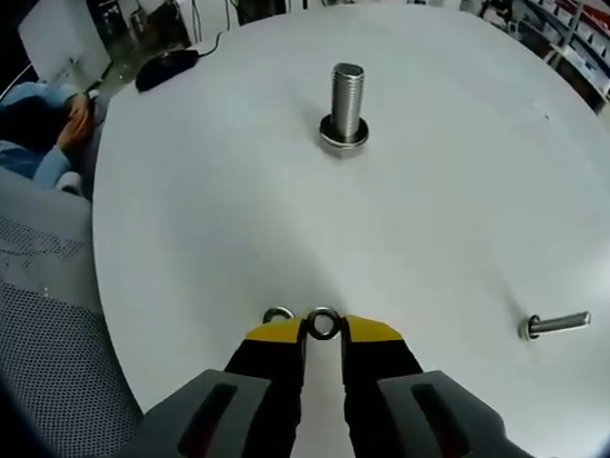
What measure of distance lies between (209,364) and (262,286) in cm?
6.2

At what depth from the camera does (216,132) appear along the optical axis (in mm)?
190

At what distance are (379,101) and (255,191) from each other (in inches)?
5.62

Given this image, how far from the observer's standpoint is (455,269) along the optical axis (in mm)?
128

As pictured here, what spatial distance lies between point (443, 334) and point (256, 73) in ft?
0.992

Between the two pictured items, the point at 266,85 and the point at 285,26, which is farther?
the point at 285,26

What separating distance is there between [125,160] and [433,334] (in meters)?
0.315

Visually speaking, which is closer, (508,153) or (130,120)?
(508,153)

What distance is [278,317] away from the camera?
5.01 inches

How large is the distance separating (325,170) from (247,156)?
6.3 centimetres

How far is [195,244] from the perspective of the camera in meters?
0.150

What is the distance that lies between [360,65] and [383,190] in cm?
17.7

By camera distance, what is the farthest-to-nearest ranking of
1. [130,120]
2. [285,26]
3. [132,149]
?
1. [285,26]
2. [130,120]
3. [132,149]

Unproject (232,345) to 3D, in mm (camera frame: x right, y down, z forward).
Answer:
(-43, 69, 123)

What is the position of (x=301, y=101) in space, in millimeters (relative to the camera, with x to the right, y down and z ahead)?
(-4, -118, 196)

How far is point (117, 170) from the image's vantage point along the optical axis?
190 millimetres

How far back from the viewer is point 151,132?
205 mm

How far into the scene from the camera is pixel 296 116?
188 millimetres

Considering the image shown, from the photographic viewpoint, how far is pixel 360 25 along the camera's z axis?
0.282 meters

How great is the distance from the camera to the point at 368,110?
7.31 inches

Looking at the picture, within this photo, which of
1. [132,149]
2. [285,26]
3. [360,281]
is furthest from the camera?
[285,26]

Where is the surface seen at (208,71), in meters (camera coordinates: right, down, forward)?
(-0.133, -0.207, 0.244)

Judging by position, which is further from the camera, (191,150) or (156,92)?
(156,92)
